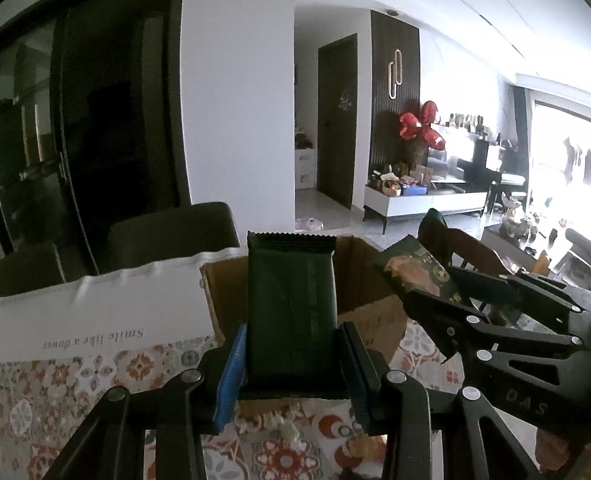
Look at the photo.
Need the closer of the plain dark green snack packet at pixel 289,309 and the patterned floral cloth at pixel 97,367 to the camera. the plain dark green snack packet
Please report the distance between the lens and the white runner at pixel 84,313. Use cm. 41.9 centimetres
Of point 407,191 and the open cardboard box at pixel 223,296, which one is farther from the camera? point 407,191
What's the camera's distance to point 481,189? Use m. 2.939 metres
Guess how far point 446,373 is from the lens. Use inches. 12.4 inches
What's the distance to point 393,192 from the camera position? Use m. 2.256 metres
